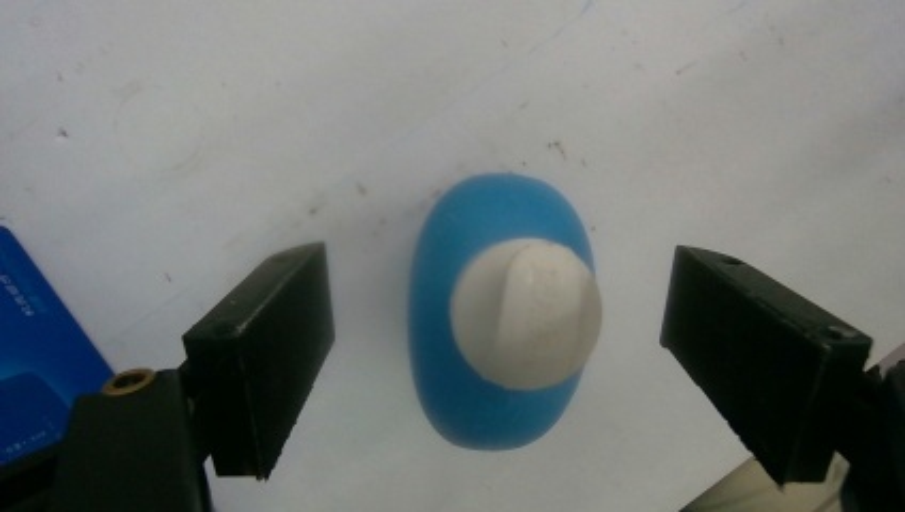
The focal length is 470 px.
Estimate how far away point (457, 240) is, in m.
0.116
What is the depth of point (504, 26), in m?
0.282
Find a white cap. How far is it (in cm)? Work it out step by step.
Location: (526, 314)
Edge pixels: (451, 314), (600, 314)
Apparent size = 600 − 451 = 149 px
True size ≈ 3.1 cm
Depth = focal length × true size ÷ apparent size = 470 × 3.1 ÷ 149 = 9.8 cm
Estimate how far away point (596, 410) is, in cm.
29.5
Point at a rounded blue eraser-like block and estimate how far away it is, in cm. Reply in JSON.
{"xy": [498, 208], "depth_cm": 12.0}
